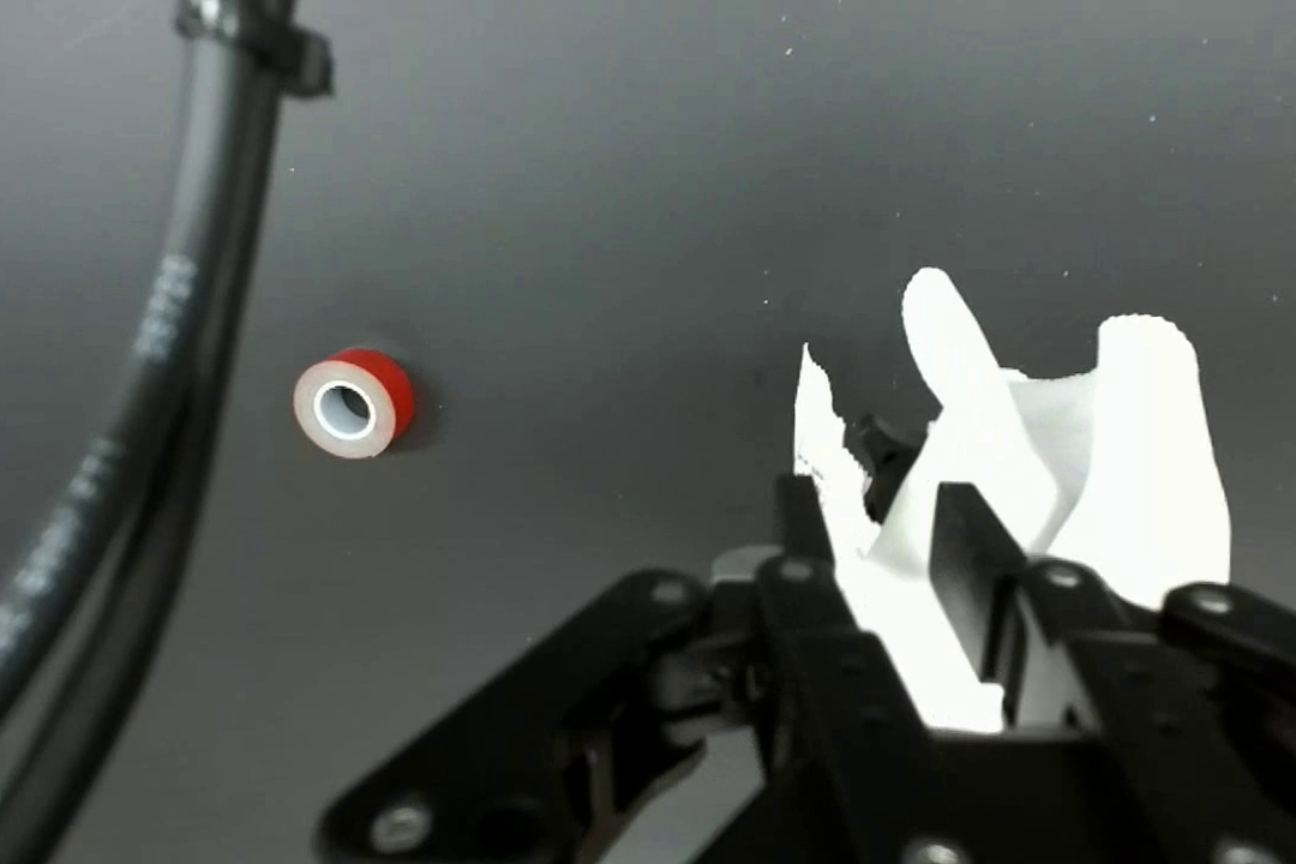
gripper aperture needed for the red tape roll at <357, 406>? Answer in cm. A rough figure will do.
6 centimeters
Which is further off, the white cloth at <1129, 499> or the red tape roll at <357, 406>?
the red tape roll
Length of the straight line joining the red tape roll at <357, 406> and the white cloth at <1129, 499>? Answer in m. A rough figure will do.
0.38 meters
